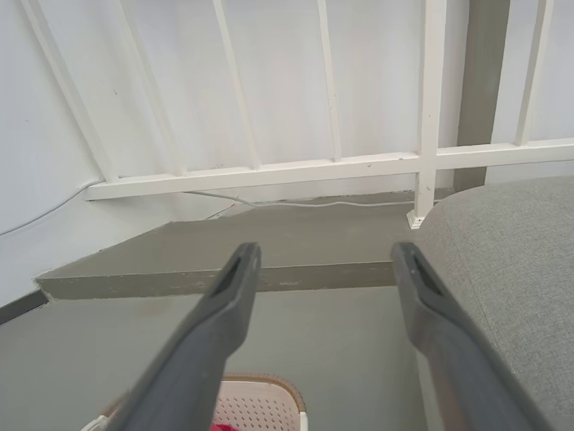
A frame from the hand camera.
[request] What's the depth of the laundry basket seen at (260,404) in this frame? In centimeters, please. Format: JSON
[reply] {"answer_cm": 48.3}
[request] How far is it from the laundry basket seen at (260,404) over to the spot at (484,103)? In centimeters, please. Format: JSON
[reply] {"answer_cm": 87.0}
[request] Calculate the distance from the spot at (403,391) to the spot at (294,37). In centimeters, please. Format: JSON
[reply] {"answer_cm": 84.8}
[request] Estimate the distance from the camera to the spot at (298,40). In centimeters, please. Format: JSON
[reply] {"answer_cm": 87.8}
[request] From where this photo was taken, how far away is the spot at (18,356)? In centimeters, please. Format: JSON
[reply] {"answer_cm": 77.7}
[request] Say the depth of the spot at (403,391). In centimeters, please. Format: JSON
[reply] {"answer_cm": 53.4}
